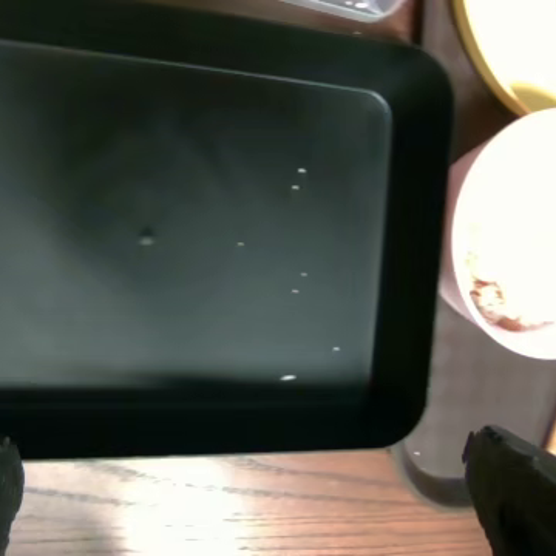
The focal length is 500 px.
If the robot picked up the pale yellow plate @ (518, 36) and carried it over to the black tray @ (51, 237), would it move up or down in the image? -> down
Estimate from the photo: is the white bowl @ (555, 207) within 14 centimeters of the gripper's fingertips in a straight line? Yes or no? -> no
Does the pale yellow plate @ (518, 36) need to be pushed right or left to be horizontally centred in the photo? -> left
